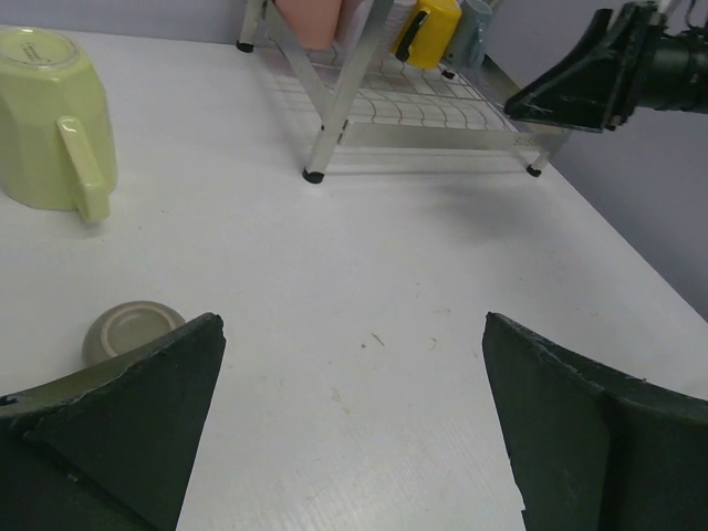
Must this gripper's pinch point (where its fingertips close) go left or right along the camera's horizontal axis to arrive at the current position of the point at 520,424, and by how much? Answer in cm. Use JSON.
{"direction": "right", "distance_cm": 4.4}

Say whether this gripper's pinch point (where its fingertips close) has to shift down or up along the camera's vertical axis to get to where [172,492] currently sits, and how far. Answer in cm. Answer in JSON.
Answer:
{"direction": "down", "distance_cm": 3.8}

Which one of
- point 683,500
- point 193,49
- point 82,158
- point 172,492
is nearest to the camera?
point 683,500

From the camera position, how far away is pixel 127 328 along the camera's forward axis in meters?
0.25

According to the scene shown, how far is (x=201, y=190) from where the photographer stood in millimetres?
408

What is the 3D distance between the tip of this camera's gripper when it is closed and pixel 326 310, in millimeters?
226

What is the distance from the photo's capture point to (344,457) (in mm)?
301

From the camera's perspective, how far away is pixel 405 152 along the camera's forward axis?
1.895 ft

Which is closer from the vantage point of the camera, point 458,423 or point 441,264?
point 458,423

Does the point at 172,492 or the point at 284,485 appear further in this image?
the point at 284,485

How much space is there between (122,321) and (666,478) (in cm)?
26.2

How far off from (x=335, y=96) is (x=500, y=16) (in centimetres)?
55.9

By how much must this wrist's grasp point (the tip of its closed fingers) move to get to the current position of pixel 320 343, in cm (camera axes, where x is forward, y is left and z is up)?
(20.2, 2.8, -4.1)

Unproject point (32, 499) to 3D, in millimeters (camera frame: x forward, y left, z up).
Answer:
(64, 48, -34)

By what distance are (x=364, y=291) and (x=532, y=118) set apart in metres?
0.23

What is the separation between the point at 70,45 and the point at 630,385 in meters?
0.37

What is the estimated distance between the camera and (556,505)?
94 mm

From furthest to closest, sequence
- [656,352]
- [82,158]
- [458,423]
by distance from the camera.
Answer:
[656,352], [458,423], [82,158]

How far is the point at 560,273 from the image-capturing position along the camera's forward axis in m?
0.53

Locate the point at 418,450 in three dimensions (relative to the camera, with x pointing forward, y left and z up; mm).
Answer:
(324, -48, -136)

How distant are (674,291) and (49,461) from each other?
2.415ft

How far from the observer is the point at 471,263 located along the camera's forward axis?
1.581ft

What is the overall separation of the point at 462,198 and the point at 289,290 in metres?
0.29

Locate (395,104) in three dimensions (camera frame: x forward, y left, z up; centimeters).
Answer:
(65.3, -6.2, 25.0)

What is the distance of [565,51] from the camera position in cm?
70.2

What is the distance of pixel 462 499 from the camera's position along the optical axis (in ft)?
1.02
